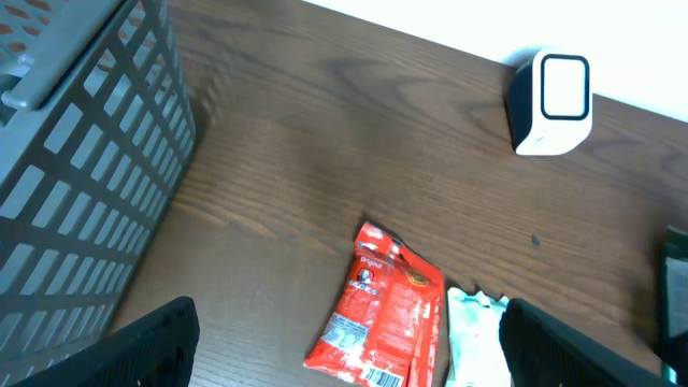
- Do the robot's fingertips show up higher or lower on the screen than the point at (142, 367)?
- In the shot, the robot's fingertips appear higher than the point at (142, 367).
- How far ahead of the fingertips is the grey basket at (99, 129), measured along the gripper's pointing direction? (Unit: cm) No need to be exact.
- About 13 cm, forward only.
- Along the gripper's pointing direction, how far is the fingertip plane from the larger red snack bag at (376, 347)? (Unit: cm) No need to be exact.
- Something like 18 cm.
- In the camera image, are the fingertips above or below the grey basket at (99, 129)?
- The fingertips appear below the grey basket at (99, 129) in the camera image.
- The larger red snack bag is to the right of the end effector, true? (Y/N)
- Y
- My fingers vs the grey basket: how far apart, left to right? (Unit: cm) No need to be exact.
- I'd say 15 cm to the left.
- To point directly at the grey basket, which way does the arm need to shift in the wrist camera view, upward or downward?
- Go up.
